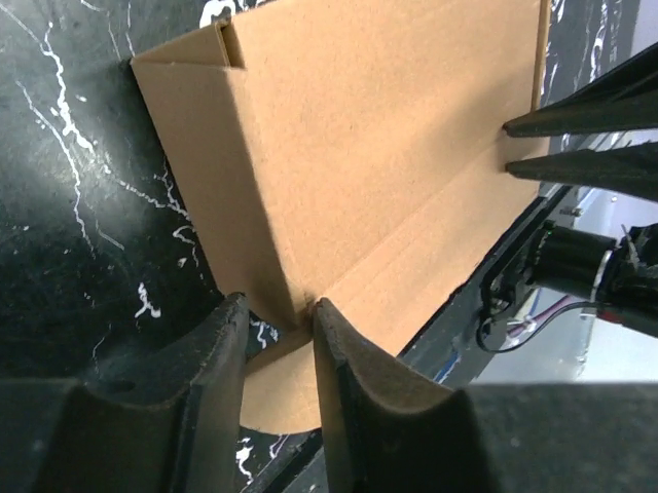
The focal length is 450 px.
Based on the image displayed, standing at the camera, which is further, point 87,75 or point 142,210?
point 142,210

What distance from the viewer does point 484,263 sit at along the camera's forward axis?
15.55 inches

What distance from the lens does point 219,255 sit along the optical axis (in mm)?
154

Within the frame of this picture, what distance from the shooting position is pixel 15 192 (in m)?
0.115

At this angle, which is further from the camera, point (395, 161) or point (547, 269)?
point (547, 269)

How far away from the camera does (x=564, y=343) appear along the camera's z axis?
0.728 meters

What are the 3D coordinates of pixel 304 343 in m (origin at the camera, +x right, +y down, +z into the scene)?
(-0.008, 0.031, 0.141)

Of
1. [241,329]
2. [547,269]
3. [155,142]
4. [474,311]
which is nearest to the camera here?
[241,329]

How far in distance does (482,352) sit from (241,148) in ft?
1.303

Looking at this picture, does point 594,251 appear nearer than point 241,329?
No

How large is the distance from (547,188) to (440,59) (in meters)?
0.359

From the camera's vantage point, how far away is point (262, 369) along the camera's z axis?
135 mm

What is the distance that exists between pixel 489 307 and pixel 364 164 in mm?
309

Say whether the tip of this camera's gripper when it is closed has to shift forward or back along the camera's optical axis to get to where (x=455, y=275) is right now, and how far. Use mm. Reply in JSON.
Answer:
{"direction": "forward", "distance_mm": 74}

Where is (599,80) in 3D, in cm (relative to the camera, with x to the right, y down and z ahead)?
(12.3, -7.6, 21.4)

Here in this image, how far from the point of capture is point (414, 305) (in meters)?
0.199

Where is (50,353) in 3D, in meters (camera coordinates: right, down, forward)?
(-0.089, 0.035, 0.134)

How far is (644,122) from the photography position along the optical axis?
0.589 feet

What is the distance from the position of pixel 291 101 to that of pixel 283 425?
10.6 centimetres

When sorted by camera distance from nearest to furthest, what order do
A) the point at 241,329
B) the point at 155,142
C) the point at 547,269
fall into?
the point at 241,329, the point at 155,142, the point at 547,269

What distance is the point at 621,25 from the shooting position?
479 mm

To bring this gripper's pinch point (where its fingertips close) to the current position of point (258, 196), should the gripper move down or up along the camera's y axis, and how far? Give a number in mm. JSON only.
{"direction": "up", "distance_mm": 32}

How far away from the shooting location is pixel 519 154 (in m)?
0.244

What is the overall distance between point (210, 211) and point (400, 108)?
0.072m

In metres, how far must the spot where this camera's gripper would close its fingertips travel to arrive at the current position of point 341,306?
0.023

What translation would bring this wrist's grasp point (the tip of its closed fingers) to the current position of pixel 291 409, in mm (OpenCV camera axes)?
(4, 37, 2)

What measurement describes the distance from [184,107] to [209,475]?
0.297 feet
